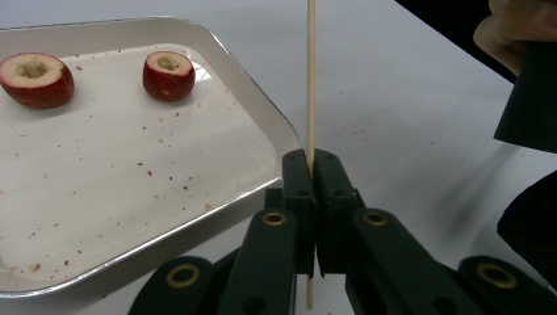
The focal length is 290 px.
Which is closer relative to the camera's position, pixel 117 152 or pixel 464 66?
pixel 117 152

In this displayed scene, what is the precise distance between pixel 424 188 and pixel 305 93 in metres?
0.111

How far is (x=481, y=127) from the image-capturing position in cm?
26.7

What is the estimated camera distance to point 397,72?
286mm

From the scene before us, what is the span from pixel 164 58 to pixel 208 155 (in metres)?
0.067

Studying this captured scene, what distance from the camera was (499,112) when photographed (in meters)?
0.295

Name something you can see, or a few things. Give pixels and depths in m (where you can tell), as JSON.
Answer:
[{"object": "thin wooden stick", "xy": [311, 79]}, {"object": "white tray", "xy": [263, 125], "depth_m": 0.184}]

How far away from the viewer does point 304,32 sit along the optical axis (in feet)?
0.931

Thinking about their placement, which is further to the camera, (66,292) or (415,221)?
(415,221)

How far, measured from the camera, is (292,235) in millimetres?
64

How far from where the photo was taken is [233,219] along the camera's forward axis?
0.481 ft

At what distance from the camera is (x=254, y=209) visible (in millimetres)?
153

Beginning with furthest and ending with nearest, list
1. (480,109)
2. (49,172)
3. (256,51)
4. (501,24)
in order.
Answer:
(480,109) → (256,51) → (49,172) → (501,24)

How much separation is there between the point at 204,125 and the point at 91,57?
8.8 centimetres

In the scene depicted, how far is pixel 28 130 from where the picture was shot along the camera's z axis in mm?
142

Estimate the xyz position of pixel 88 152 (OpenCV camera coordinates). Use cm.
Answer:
(-9.6, -0.2, 14.3)

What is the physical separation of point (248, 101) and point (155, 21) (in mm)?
89

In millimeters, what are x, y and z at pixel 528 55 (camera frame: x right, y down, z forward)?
(93, -38, 106)
